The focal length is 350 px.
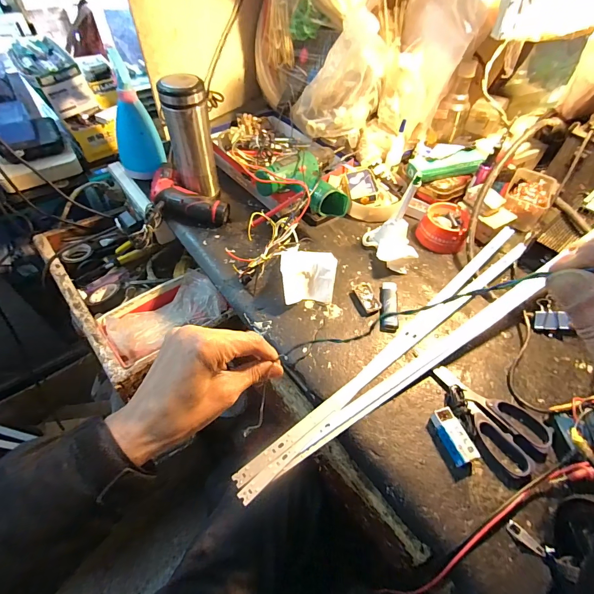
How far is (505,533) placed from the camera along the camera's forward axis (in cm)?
36.4

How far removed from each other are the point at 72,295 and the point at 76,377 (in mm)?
524

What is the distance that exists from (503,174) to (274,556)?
0.723 metres

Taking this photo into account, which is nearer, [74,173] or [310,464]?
[310,464]

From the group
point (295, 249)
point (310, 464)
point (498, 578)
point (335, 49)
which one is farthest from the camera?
point (335, 49)

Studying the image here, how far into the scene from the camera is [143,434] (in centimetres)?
27.1

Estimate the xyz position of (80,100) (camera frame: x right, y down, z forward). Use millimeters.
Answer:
(-422, -382, 681)

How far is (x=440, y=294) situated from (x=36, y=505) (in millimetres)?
515

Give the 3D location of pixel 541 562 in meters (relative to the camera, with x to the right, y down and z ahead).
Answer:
(0.238, 0.258, 0.340)

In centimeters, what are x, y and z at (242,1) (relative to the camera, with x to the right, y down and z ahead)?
(-11.0, -60.1, 71.1)

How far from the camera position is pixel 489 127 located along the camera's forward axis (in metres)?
0.686

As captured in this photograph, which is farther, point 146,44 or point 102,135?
point 102,135

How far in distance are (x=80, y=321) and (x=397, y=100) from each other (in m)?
0.684

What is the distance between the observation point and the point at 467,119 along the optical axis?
69.2 centimetres

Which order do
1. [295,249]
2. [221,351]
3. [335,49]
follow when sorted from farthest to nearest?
1. [335,49]
2. [295,249]
3. [221,351]

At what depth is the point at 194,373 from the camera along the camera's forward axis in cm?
27.8

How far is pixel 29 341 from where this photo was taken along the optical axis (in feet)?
2.825

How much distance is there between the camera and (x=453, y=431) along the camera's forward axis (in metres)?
0.408

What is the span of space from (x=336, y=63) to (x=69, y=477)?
742 mm

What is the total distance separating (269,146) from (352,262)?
31.1 centimetres

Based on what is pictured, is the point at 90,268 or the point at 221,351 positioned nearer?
the point at 221,351

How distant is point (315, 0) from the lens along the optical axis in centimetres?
63.3

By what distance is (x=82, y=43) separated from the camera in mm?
1022
